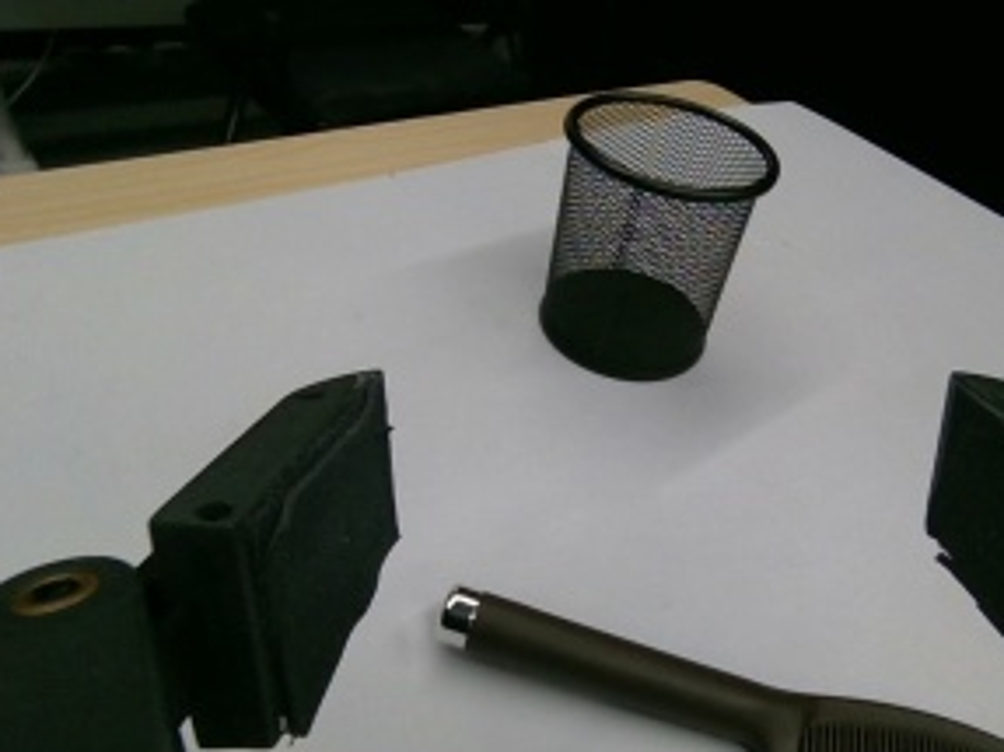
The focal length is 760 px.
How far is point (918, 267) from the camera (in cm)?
48.9
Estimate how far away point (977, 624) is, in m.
0.291
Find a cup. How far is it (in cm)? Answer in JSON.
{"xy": [617, 295], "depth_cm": 32.3}
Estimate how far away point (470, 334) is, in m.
0.352
